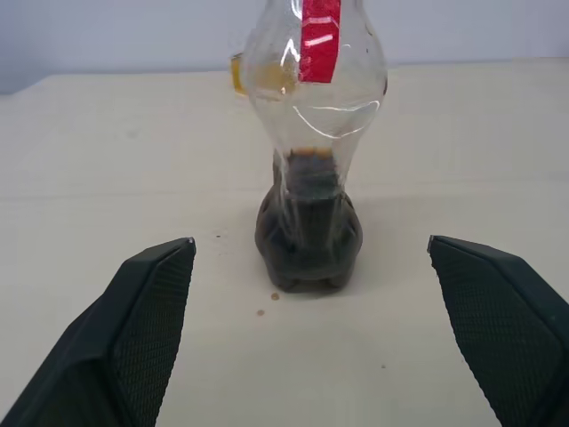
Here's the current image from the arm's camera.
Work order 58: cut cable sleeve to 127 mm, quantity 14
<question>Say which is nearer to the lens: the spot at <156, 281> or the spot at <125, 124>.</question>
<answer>spot at <156, 281></answer>
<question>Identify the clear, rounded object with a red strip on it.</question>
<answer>It looks like a clear plastic bottle lying down with a red label or piece of tape on it.</answer>
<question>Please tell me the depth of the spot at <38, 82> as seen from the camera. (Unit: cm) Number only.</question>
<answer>50.5</answer>
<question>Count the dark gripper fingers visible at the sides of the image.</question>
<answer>Two fingers.</answer>
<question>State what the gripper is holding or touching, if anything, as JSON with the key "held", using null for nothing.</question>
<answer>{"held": null}</answer>
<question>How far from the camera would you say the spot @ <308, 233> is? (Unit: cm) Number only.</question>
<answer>15.4</answer>
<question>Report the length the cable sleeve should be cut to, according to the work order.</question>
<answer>The cable sleeve should be cut to 127 mm.</answer>
